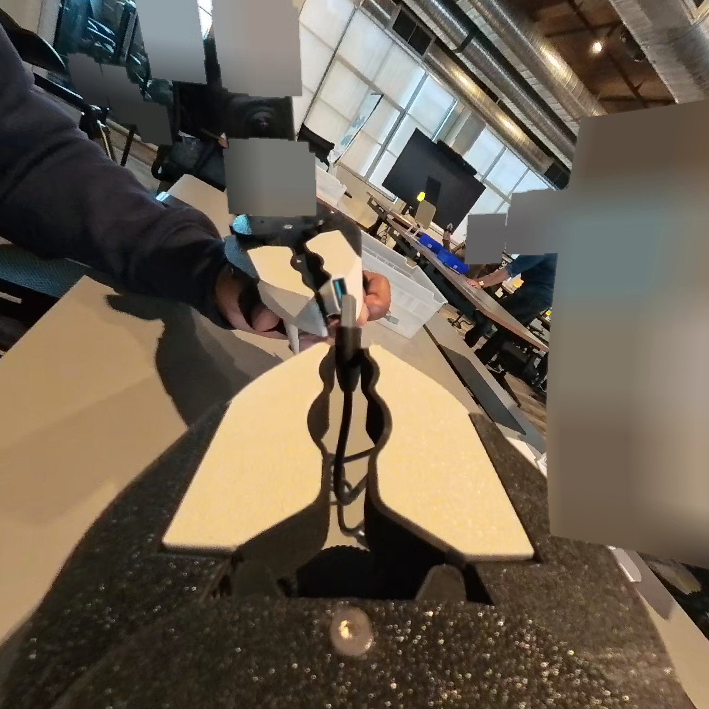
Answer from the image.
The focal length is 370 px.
- How far do you reckon the point at (20, 418) is from the point at (115, 367) (millimeters)?
- 73 mm
- Tell me if the point at (419, 218) is farther away than the point at (117, 241). Return a boolean.
- True
- Compute the depth of the point at (151, 342) in camera coordinates. I need it in millimeters.
- 314 mm
- Nearer to camera: the point at (121, 31), or the point at (20, 418)?
- The point at (20, 418)
- Let me know the depth of the point at (115, 367). I need it in millimeters.
- 271 mm
- Tell me how far into the scene the point at (392, 309) sits, measured from the camera. I need it in millimeters.
- 694 mm
- Length of the straight line joining the point at (392, 309) and the point at (117, 241) (millimeters)?
- 460 mm
